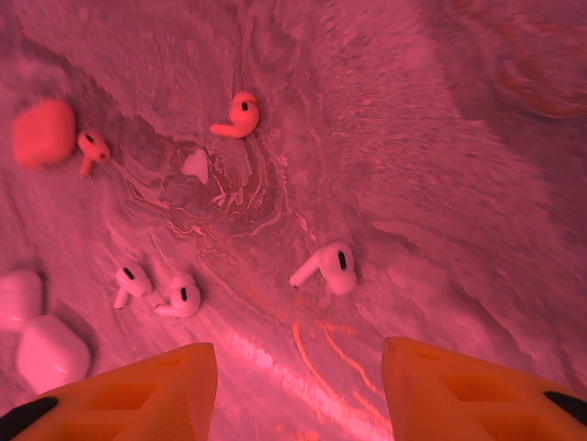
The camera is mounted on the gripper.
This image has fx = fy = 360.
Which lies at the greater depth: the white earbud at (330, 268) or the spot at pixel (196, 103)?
The spot at pixel (196, 103)
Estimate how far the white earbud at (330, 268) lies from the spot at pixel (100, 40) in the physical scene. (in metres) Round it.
0.25 m
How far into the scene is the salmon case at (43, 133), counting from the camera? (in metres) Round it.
0.25 m
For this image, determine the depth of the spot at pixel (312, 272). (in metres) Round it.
0.16 m
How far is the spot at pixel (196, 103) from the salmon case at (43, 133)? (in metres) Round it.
0.13 m
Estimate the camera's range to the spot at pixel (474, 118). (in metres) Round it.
0.14 m
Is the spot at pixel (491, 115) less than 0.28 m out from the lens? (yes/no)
Yes
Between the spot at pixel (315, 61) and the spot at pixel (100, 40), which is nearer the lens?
The spot at pixel (315, 61)
